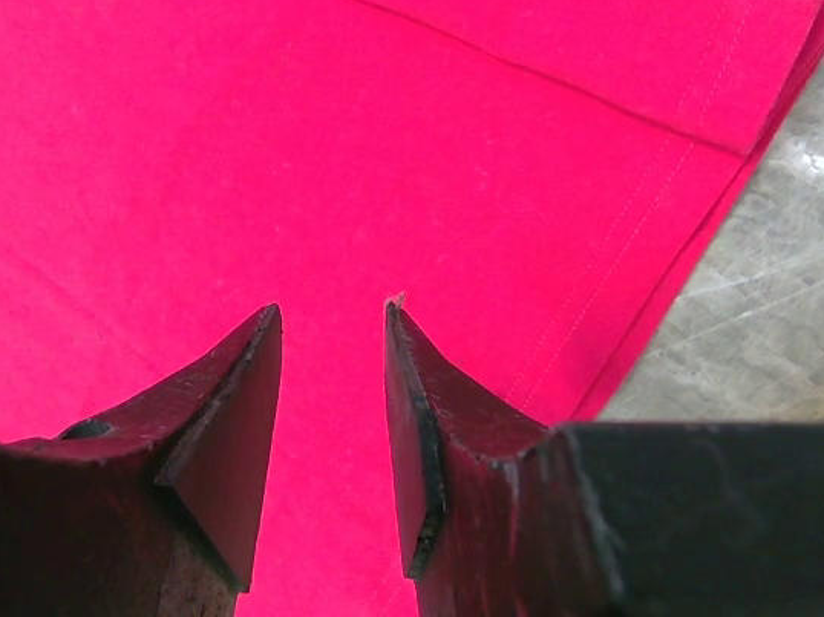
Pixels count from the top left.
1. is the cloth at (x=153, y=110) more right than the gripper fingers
no
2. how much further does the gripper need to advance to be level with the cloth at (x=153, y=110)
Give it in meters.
0.133 m
